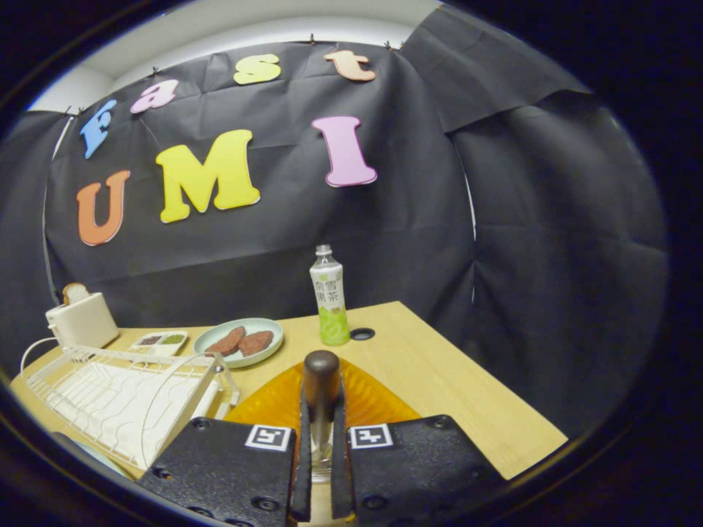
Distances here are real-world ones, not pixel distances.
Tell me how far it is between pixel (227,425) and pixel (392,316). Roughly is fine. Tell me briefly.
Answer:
Approximately 54 cm.
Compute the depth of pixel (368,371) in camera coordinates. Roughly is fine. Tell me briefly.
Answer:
Estimated at 35 cm.
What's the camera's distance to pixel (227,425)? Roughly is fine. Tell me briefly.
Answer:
It's 6 cm away.
